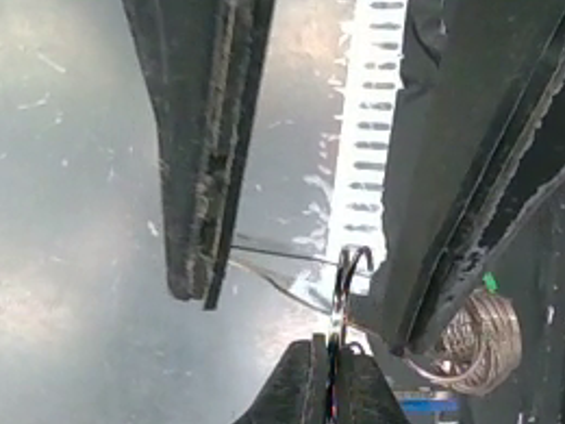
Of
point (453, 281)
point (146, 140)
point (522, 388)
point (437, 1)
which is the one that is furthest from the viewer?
point (146, 140)

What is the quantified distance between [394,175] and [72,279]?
19.1cm

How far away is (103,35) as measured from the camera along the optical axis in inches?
19.91

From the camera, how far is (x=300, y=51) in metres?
0.469

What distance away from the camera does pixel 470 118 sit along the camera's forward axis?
0.112 m

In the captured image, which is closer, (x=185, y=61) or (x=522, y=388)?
(x=185, y=61)

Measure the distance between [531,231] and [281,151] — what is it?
0.139 meters

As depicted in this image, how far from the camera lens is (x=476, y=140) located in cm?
10.7

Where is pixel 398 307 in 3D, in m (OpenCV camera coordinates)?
(0.018, 0.015, 0.133)

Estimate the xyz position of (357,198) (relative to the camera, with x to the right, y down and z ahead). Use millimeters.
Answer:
(40, -7, 447)

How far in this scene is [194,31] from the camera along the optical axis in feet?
0.310

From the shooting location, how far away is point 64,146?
1.649 ft

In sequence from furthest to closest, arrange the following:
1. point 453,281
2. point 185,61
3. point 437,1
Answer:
point 437,1
point 453,281
point 185,61

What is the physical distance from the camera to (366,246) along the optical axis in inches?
16.85

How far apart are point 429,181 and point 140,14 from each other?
0.054 m

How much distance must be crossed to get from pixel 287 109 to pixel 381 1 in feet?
0.251

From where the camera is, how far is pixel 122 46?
501 millimetres

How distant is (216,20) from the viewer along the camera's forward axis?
9.3cm

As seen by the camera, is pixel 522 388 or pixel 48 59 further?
pixel 48 59

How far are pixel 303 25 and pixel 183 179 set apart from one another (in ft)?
1.228

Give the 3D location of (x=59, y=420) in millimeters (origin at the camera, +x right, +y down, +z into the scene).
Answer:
(-124, 117, 479)

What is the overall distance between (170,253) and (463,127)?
45mm

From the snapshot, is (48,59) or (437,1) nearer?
(437,1)
